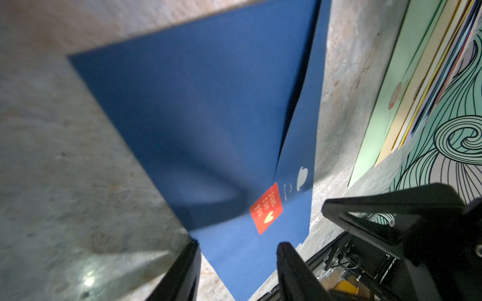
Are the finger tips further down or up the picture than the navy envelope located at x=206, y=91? Down
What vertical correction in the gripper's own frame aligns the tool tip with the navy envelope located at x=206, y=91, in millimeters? Up 78 millimeters
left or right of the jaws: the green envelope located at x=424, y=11 Right
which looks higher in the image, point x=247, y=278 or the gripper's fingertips The gripper's fingertips
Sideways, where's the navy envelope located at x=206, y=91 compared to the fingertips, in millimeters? Left 12 millimeters
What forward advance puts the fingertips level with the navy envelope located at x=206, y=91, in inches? 0.3 inches
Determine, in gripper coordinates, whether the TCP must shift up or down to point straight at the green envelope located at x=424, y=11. Up
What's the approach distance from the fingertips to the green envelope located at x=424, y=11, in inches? 5.4 inches
